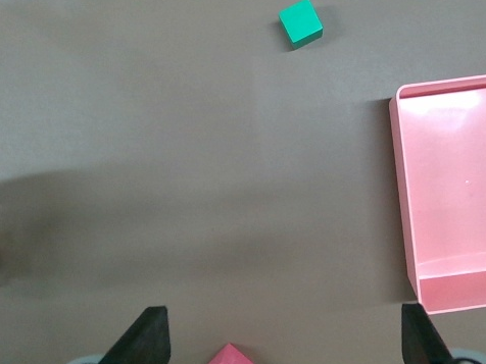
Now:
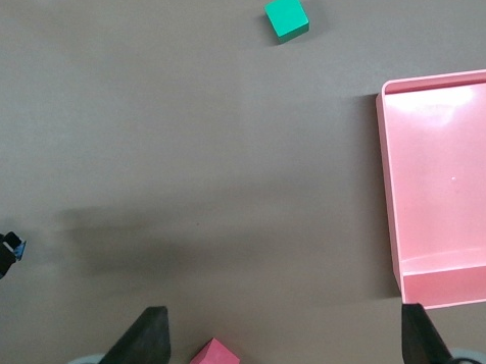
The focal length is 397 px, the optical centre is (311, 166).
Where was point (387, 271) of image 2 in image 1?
[401, 275]
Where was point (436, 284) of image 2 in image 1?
[451, 288]
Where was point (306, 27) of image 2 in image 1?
[320, 32]
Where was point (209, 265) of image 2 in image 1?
[224, 270]
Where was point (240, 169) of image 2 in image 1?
[254, 174]
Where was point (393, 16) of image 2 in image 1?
[406, 21]
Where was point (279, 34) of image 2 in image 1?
[293, 40]
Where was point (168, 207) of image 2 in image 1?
[184, 212]
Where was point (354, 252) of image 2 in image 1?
[369, 256]
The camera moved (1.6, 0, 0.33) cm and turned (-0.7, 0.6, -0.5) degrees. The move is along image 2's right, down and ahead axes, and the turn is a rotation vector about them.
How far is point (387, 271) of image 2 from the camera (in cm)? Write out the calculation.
Same point in image 1: (401, 275)
Lens distortion: small
Without the rotation = (401, 275) rotated by (0.7, -0.6, 0.5) degrees = (395, 270)
Disparity in x = 395 - 387 = 8 px, too small to triangulate
Depth by eye ~ 65.0 cm
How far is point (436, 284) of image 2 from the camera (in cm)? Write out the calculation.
Same point in image 1: (451, 288)
Lens distortion: small
Without the rotation = (451, 288) rotated by (0.7, -0.6, 0.5) degrees = (445, 283)
Disparity in x = 445 - 436 = 9 px, too small to triangulate
Depth by eye ~ 61.1 cm
